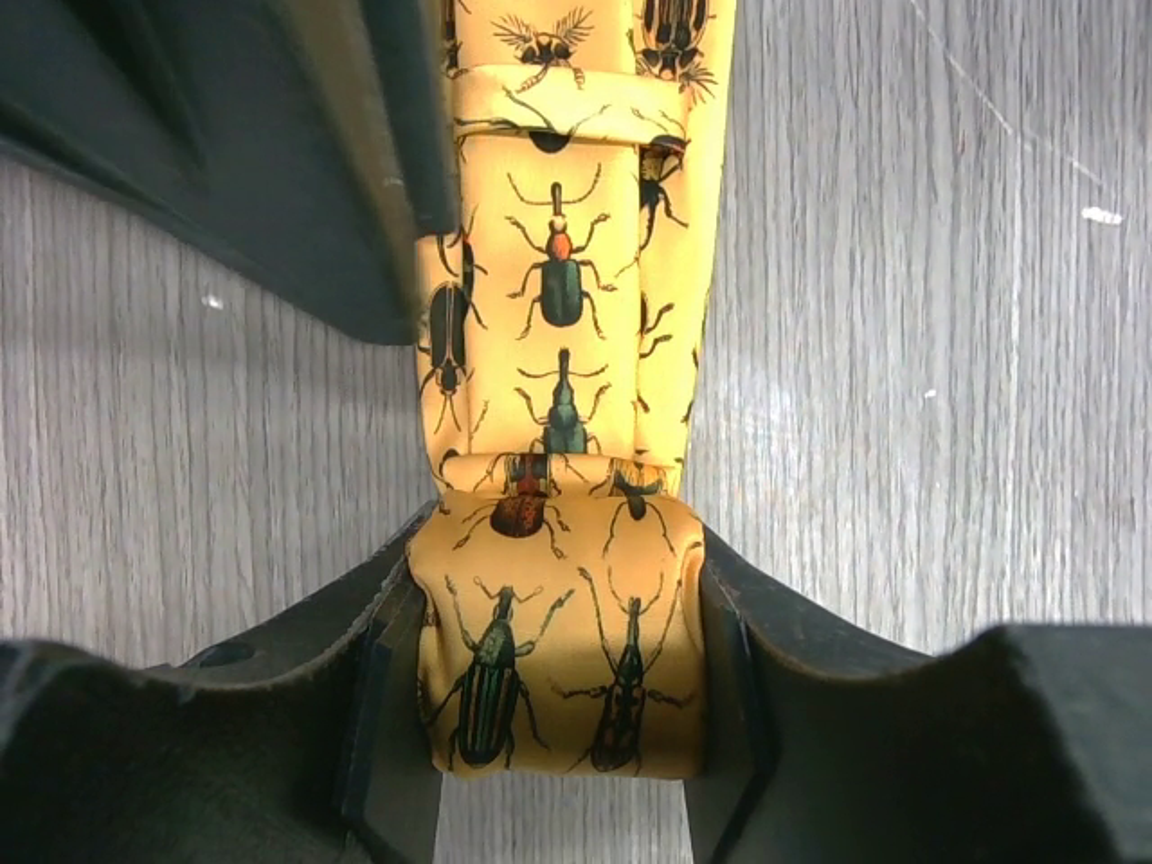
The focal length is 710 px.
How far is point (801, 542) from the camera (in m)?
0.153
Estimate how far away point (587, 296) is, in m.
0.135
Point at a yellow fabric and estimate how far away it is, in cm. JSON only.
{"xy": [558, 557], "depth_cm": 10.7}
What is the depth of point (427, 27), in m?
0.104
